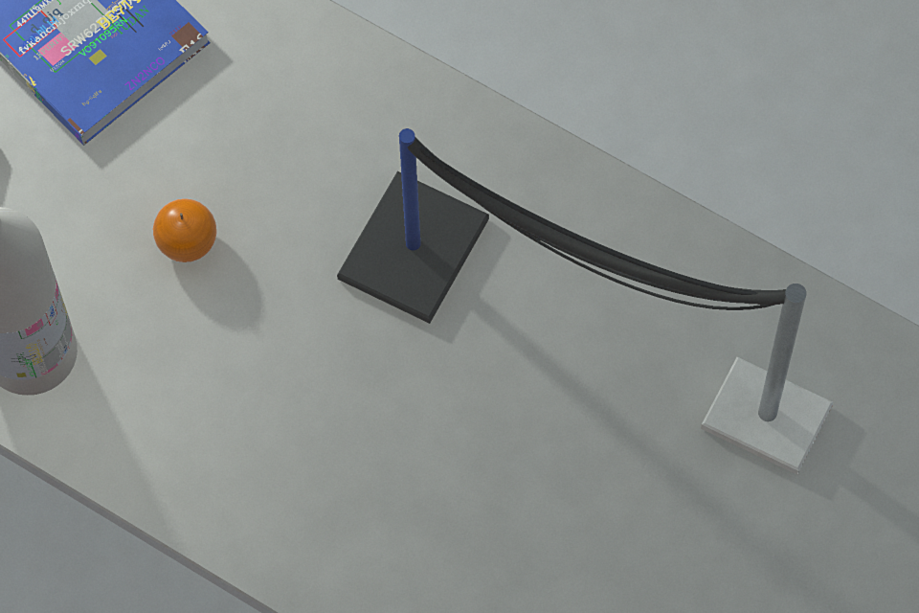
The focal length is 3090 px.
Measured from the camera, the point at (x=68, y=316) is two hundred eighty-five centimetres away.
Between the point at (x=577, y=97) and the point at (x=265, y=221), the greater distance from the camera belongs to the point at (x=577, y=97).
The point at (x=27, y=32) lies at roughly three hundred centimetres from the camera.
